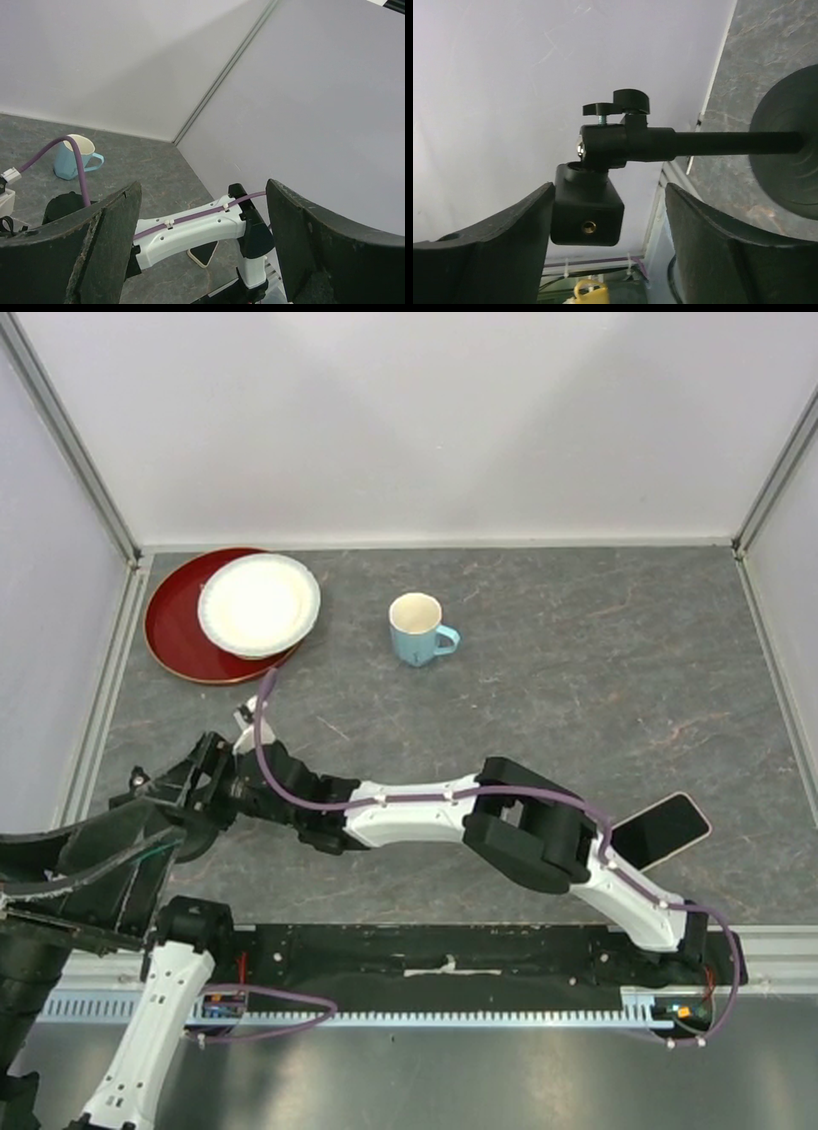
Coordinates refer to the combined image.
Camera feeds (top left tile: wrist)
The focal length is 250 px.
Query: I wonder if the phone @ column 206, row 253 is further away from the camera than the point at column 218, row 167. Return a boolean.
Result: false
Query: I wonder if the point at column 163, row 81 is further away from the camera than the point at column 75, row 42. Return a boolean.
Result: true
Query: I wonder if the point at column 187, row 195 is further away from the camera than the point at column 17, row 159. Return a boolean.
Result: true
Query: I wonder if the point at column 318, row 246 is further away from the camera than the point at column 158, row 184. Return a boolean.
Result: false
